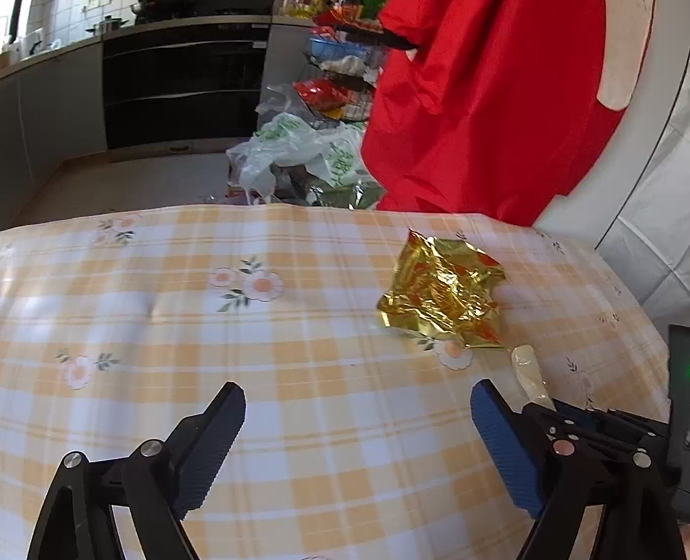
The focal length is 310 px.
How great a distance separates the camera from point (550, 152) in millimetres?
339

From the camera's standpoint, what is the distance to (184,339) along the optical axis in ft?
0.698

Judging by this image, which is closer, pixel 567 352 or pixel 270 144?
pixel 567 352

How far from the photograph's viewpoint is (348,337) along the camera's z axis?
0.246 meters

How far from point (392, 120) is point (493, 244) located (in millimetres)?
307

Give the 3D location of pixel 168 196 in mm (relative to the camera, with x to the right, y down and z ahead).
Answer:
(-764, -366, 1169)

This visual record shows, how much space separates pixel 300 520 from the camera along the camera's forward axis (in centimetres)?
14.1

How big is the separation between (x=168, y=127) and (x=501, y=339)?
178.7 centimetres

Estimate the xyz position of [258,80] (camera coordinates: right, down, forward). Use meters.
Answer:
(-0.445, -1.022, 1.327)

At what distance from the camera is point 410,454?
0.600 ft

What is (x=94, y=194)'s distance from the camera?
1098mm

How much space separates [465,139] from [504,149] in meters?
0.064

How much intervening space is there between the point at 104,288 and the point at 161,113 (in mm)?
1580

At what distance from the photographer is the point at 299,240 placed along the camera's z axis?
32.3cm

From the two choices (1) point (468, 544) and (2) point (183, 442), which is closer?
(2) point (183, 442)

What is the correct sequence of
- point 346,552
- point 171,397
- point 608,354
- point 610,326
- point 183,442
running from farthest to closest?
point 610,326 → point 608,354 → point 171,397 → point 346,552 → point 183,442

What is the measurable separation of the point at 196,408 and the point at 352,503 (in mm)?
116

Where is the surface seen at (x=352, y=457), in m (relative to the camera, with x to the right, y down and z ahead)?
(0.004, 0.112, 0.176)

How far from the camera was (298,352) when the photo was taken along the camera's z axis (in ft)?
0.744

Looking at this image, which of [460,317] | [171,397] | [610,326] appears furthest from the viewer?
[610,326]

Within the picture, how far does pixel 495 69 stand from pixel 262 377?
38.7cm

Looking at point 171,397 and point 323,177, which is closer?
point 171,397

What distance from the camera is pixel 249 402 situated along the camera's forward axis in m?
0.190
